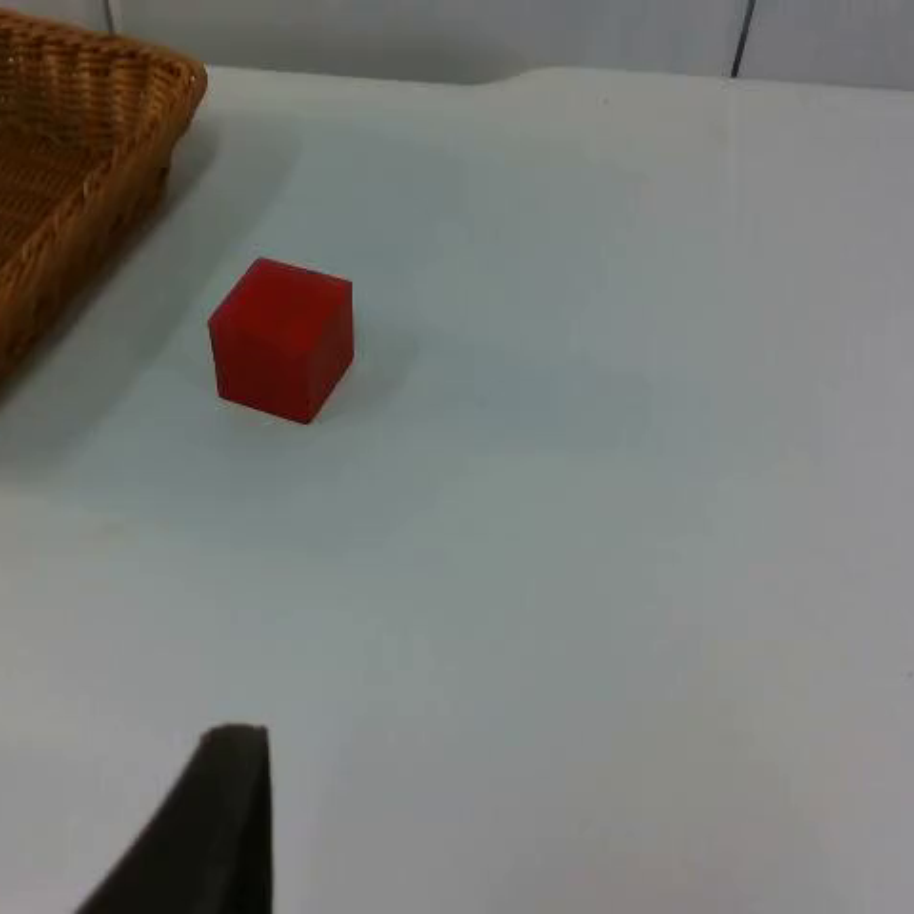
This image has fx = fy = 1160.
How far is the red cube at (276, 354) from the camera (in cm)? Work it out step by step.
Physical size ~ 6.7 cm
Edge pixels: (262, 409), (299, 267)
Apparent size = sqrt((299 - 262)**2 + (409 - 267)**2) = 147 px
Depth = focal length * physical size / apparent size = 1160 * 6.7 / 147 = 52.9 cm
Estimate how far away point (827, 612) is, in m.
0.46
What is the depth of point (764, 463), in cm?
50.8
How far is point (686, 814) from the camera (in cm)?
40.5
